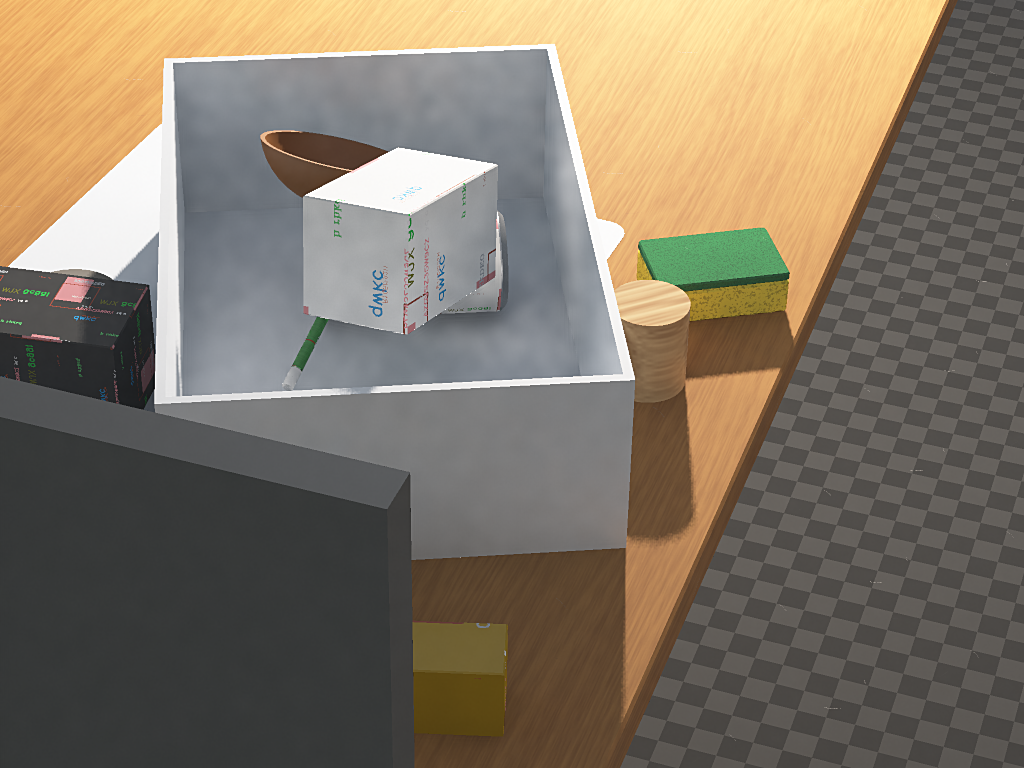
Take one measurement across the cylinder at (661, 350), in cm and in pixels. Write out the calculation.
Actual size ≈ 7.4 cm
Edge pixels: (649, 280), (670, 397)
Size in pixels = √((670 − 649)² + (397 − 280)²) = 119 px
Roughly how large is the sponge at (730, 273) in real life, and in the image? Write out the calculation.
Actual size ≈ 8.2 cm
Edge pixels: (662, 281), (786, 267)
Size in pixels = √((786 − 662)² + (281 − 267)²) = 125 px
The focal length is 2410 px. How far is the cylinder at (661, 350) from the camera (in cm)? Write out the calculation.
Depth = focal length × actual size ÷ size in pixels = 2410 × 7.4 ÷ 119 = 149.9 cm
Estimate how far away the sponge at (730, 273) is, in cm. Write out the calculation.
Depth = focal length × actual size ÷ size in pixels = 2410 × 8.2 ÷ 125 = 158.1 cm
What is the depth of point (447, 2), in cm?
192.1
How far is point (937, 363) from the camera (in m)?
2.682
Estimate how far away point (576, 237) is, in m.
1.502
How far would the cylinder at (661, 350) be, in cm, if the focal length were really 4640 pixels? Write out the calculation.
Depth = focal length × actual size ÷ size in pixels = 4640 × 7.4 ÷ 119 = 288.5 cm
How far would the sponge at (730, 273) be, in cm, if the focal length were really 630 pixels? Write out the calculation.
Depth = focal length × actual size ÷ size in pixels = 630 × 8.2 ÷ 125 = 41.3 cm
